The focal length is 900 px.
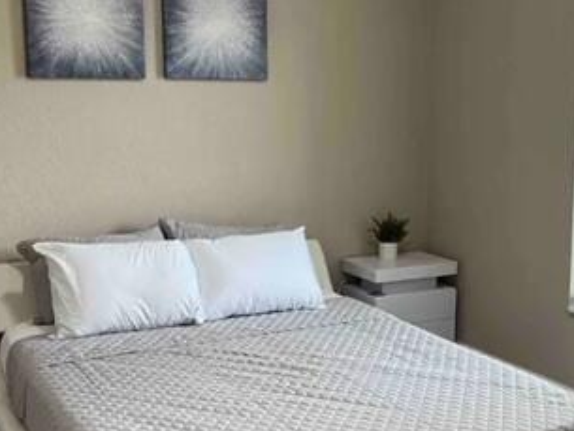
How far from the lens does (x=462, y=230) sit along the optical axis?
14.8ft

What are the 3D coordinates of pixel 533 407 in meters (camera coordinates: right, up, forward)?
(0.76, -0.59, 2.71)

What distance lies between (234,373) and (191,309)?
1.99 ft

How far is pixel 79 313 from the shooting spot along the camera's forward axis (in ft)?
11.4

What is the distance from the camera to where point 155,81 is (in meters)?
4.10

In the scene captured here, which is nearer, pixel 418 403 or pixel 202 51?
pixel 418 403

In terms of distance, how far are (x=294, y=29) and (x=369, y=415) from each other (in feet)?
7.40

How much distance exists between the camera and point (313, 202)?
4502 millimetres

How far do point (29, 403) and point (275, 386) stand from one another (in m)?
0.85

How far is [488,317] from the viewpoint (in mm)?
4367

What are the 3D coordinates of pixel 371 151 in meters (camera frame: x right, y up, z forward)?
(0.44, 0.33, 4.60)

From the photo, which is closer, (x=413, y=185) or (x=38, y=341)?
(x=38, y=341)

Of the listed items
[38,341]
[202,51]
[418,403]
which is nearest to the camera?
[418,403]

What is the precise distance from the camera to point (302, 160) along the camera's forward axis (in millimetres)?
4447

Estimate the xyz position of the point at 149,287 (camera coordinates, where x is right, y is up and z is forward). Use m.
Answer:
(-0.54, -0.28, 3.56)

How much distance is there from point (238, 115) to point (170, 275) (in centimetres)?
100

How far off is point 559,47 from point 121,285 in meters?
2.07

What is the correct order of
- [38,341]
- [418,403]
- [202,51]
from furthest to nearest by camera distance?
[202,51]
[38,341]
[418,403]

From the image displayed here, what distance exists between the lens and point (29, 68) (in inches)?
152

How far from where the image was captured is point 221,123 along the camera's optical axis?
425 centimetres

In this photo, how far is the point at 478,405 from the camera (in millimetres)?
2734

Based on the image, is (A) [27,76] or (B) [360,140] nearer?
(A) [27,76]

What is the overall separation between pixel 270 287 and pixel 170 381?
864 millimetres
